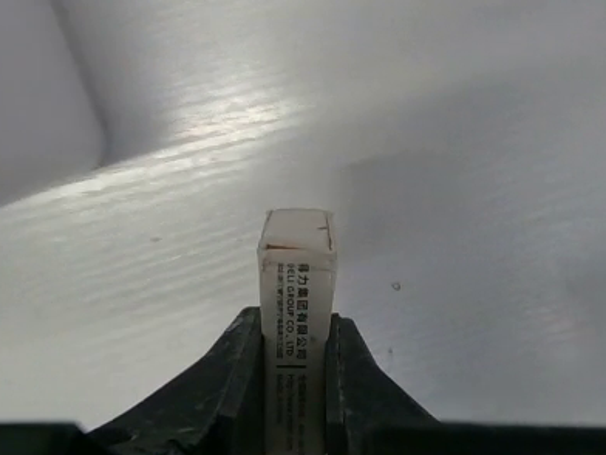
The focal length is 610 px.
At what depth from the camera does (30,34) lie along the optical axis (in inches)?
6.02

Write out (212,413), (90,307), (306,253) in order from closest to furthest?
(212,413), (306,253), (90,307)

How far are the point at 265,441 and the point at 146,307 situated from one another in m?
0.090

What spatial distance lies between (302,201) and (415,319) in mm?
53

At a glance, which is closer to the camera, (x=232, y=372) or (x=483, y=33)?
(x=232, y=372)

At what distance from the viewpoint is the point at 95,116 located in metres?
0.183

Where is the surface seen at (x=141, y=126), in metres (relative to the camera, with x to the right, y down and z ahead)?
(-0.049, -0.030, 0.186)

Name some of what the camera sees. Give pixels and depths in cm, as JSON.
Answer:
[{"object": "white table", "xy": [524, 270], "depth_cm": 19.2}, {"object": "small white block", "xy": [297, 263], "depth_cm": 12.4}]

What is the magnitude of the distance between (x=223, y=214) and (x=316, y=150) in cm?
3.5

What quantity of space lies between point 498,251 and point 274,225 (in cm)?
8.9

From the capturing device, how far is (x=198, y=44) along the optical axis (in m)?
0.181

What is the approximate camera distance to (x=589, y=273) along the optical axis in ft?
0.628

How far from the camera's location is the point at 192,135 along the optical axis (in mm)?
186

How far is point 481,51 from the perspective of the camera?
0.585 ft

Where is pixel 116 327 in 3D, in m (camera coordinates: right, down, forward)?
(-0.061, 0.033, 0.200)

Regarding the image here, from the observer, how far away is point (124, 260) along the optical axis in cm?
19.5

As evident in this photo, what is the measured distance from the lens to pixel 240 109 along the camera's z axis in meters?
0.184

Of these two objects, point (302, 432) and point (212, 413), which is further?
point (302, 432)
